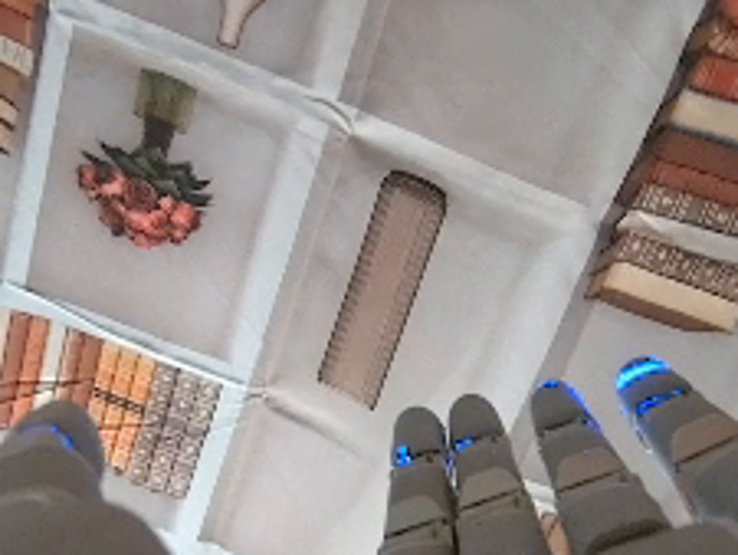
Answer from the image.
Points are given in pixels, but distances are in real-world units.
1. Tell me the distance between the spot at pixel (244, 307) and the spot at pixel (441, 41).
Roughly 227 millimeters.
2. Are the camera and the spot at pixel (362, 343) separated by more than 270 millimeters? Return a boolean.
True
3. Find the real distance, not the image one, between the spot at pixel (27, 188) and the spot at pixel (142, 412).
Roughly 182 millimeters.
